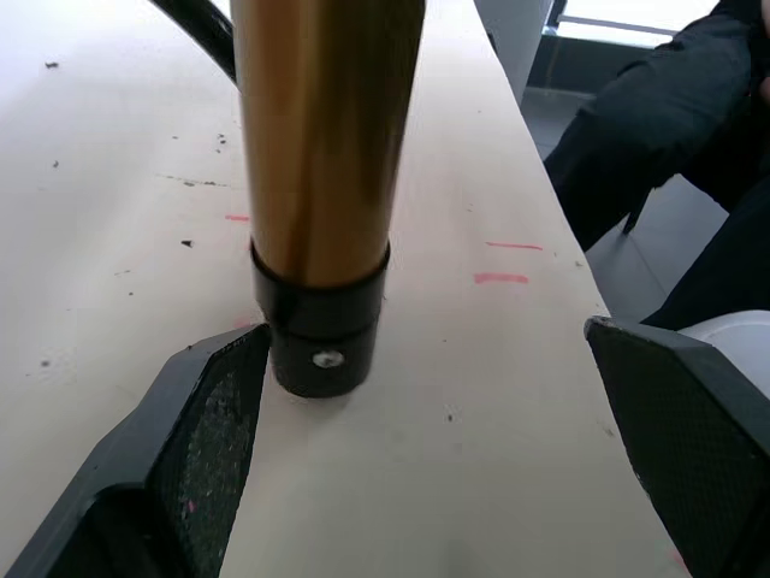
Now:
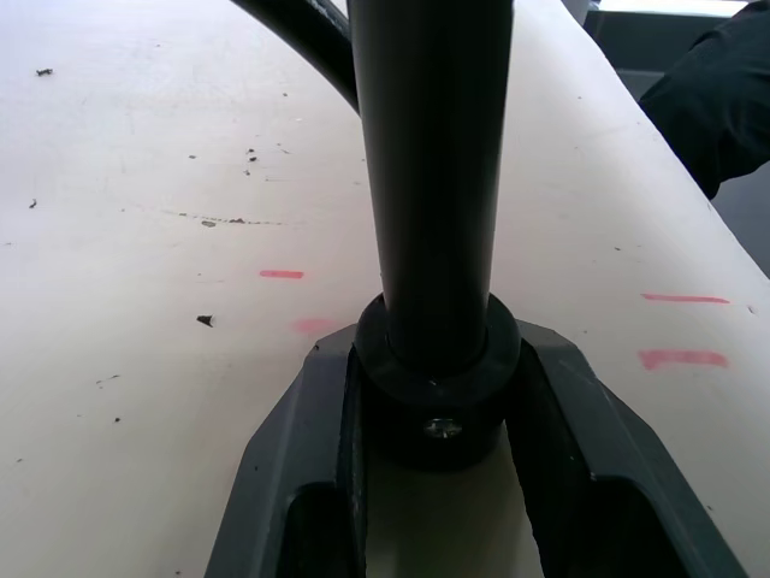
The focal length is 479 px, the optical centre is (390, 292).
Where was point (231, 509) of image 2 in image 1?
on the gripper
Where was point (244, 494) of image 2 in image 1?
on the gripper
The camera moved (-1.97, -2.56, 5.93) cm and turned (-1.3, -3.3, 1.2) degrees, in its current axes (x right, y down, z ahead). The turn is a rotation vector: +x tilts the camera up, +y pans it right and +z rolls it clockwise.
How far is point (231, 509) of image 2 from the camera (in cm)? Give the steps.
In image 1: it moves with the camera, so can't triangulate
Estimated depth: about 5.8 cm
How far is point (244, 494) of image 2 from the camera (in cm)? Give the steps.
In image 1: it moves with the camera, so can't triangulate
Estimated depth: about 5.9 cm
